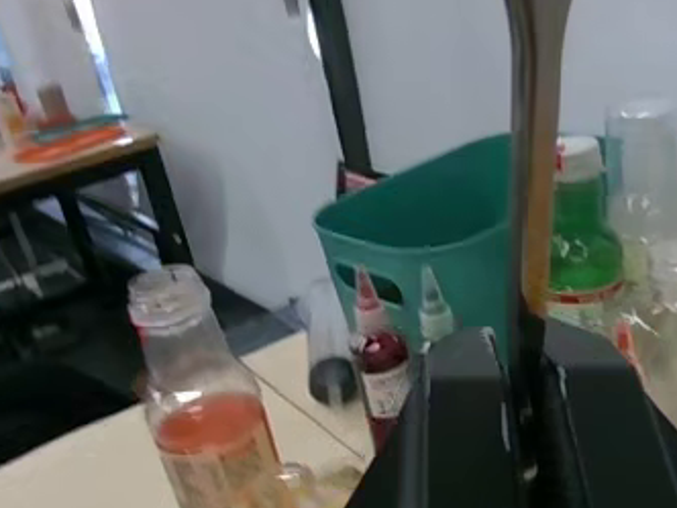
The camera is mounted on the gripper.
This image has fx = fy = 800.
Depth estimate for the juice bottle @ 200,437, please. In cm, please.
Roughly 42.4 centimeters.
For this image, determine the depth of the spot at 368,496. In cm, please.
Roughly 6.8 centimeters.
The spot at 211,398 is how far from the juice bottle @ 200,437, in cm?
Roughly 2.1 centimeters.
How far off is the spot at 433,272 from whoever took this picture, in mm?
Roughly 504 millimeters.
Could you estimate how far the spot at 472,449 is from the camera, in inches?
Roughly 2.6 inches.
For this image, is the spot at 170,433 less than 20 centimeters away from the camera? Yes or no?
No.
